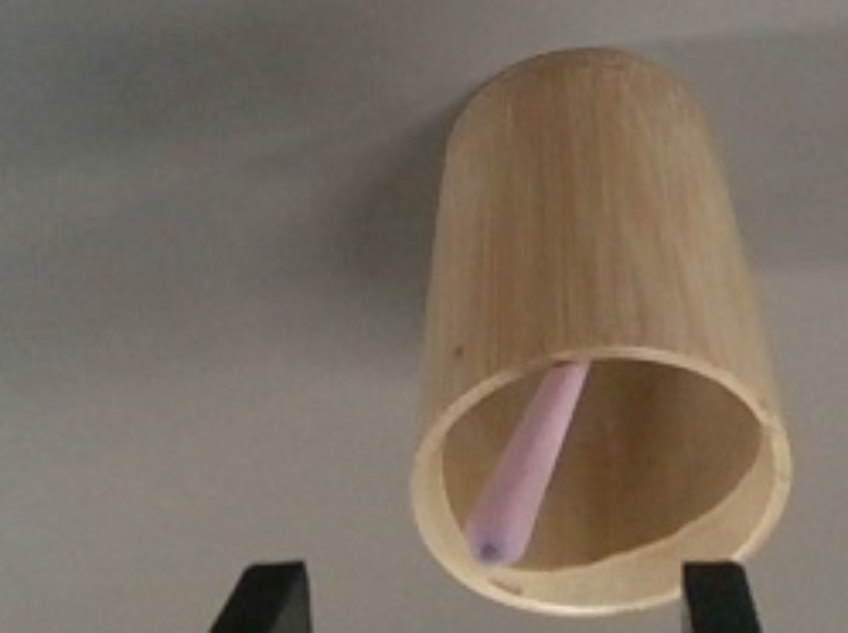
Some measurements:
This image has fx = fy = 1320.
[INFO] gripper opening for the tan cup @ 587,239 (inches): 3.0
